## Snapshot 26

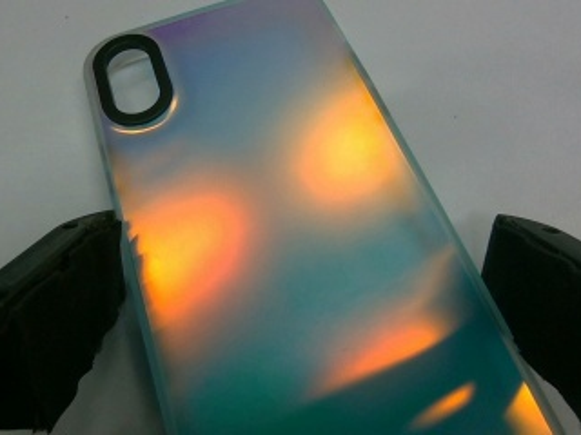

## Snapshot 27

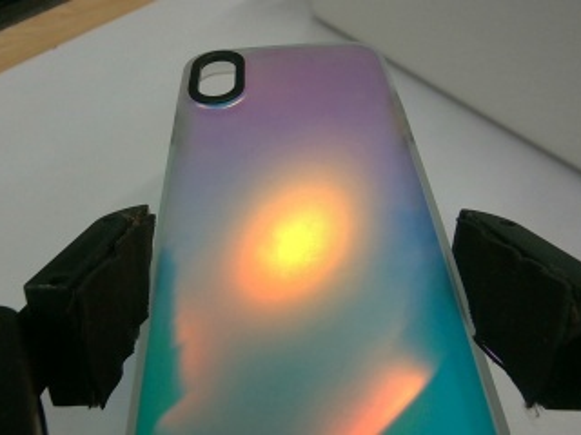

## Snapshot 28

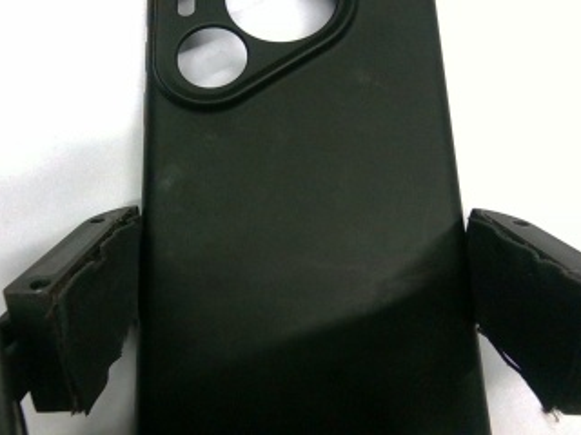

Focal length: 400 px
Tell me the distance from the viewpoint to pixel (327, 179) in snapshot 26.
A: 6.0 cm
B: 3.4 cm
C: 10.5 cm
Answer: C
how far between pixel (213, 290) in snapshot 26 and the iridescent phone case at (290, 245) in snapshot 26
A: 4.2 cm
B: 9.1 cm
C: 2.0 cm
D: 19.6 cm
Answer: C
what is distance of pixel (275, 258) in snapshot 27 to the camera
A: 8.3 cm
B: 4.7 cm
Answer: A
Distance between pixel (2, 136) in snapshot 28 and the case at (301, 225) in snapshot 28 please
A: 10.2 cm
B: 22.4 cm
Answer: A
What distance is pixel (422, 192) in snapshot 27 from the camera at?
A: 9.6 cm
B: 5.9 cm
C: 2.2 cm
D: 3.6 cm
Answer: A
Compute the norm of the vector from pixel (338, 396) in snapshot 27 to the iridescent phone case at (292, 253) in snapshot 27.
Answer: 2.9 cm.
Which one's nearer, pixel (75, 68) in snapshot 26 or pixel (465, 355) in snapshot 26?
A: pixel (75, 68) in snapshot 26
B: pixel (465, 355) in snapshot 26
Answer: B
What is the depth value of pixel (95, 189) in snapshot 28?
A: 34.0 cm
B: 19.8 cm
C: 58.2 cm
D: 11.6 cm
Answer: D
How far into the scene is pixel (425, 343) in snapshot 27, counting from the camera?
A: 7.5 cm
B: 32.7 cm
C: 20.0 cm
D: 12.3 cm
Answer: A
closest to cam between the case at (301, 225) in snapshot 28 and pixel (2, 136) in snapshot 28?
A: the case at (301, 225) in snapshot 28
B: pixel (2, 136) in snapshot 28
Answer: A
